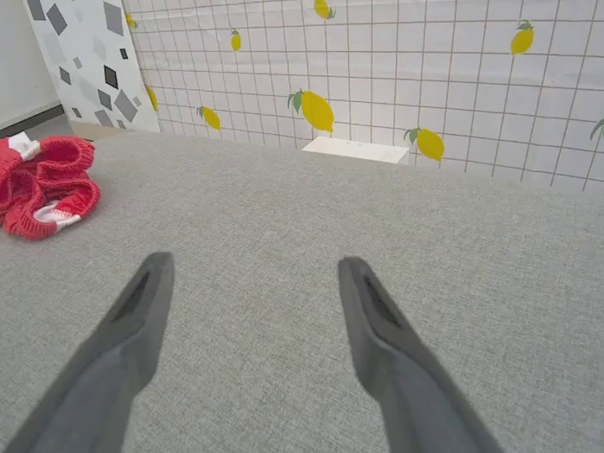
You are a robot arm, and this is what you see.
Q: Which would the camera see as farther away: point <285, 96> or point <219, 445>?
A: point <285, 96>
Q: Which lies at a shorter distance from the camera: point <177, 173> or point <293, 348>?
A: point <293, 348>
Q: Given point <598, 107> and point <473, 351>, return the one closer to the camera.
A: point <473, 351>
